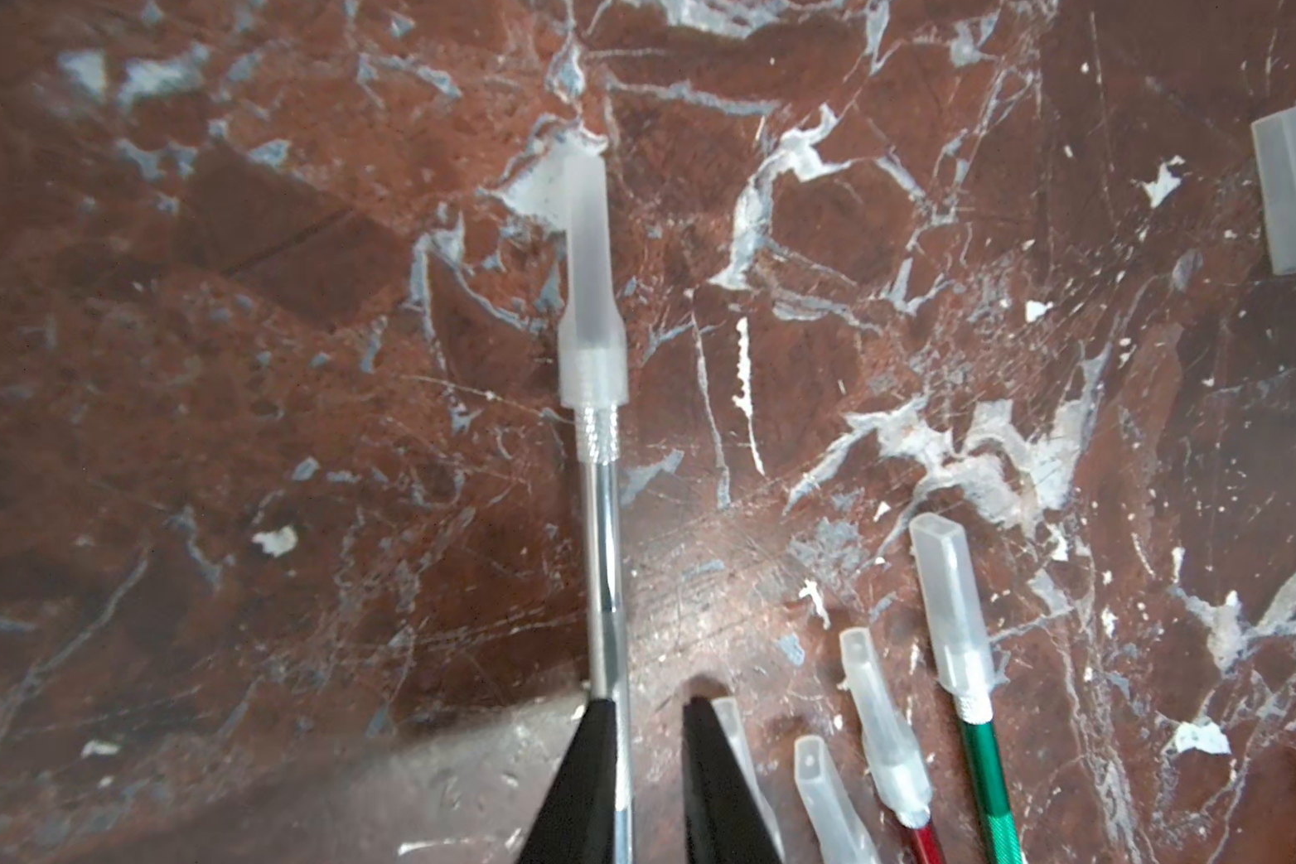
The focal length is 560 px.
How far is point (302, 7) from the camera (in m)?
0.09
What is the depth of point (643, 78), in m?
0.11
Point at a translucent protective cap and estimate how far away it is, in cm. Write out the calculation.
Position in the image: (892, 750)
Edge pixels: (849, 629), (919, 826)
Apparent size = sqrt((919 - 849)**2 + (826 - 629)**2) = 209 px
Actual size ~ 4.9 cm
Depth = focal length * actual size / apparent size = 560 * 4.9 / 209 = 13.1 cm
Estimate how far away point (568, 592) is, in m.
0.11
